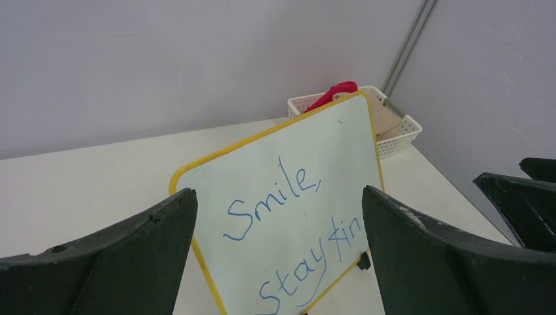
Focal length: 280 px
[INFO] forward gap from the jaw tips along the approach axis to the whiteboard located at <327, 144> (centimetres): 20.1
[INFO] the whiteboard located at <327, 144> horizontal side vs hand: right
